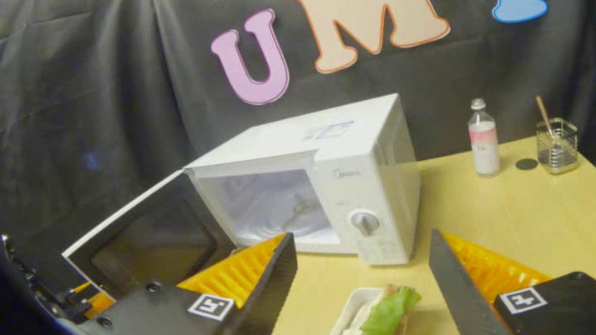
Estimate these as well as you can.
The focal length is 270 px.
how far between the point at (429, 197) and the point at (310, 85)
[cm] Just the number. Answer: 46.0
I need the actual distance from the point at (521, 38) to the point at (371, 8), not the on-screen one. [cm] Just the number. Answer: 38.8
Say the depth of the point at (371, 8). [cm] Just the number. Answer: 52.2
